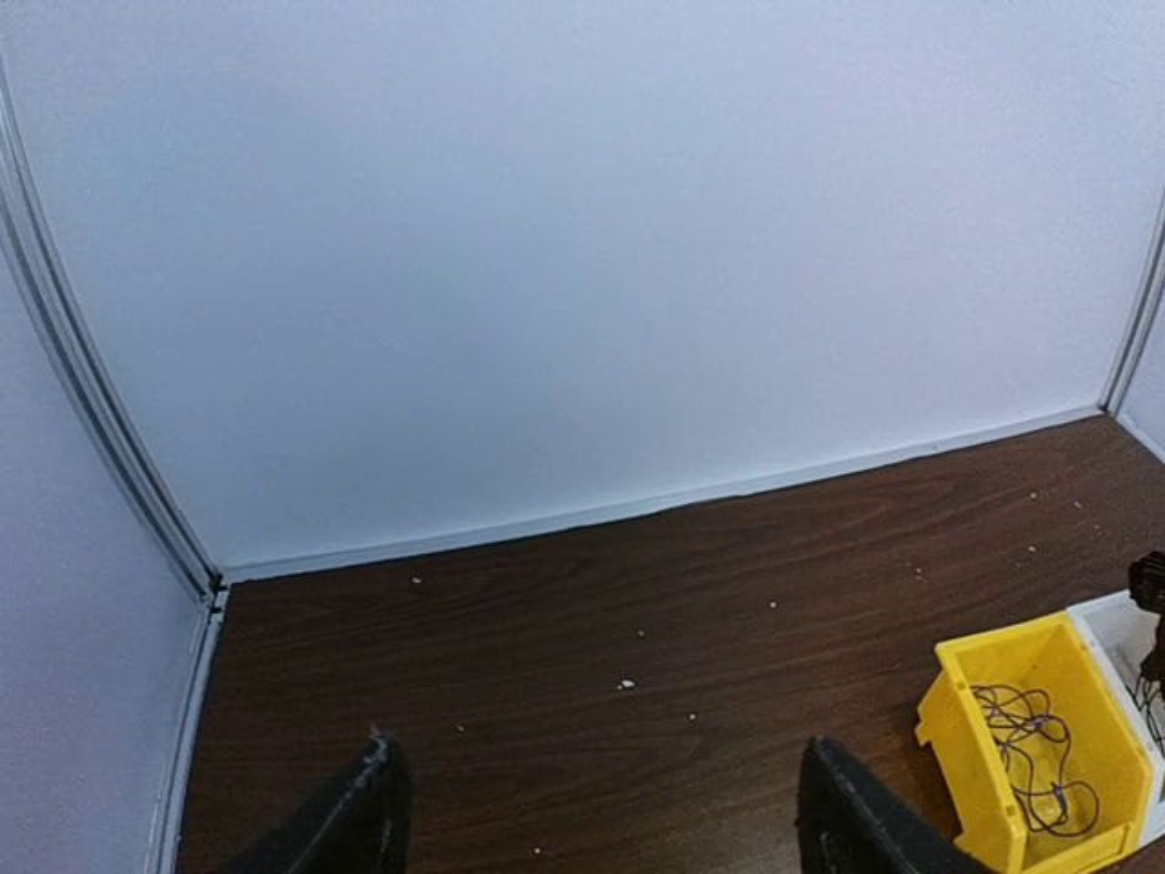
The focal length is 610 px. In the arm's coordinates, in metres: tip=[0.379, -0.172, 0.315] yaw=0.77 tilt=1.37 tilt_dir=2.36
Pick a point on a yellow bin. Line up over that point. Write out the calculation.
Yellow bin: at (1042, 654)
Going straight down, the gripper lands: below the image
Offset right in the image ≈ 0.307 m
Offset up in the image ≈ 0.161 m
Image right, in the arm's axes = (cos(yaw), sin(yaw)) = (cos(0.77), sin(0.77)) = (0.718, 0.696)
Image up, in the arm's axes = (-sin(yaw), cos(yaw)) = (-0.696, 0.718)
Move = offset right × image right + offset up × image up = 0.307 × (0.718, 0.696) + 0.161 × (-0.696, 0.718) = (0.108, 0.329) m
Goal = tip + move = (0.379, -0.172) + (0.108, 0.329) = (0.487, 0.157) m
Length of the move = √(0.108² + 0.329²) = 0.346 m
Lined up already (within 0.02 m)? 0.346 ≥ 0.02, so no
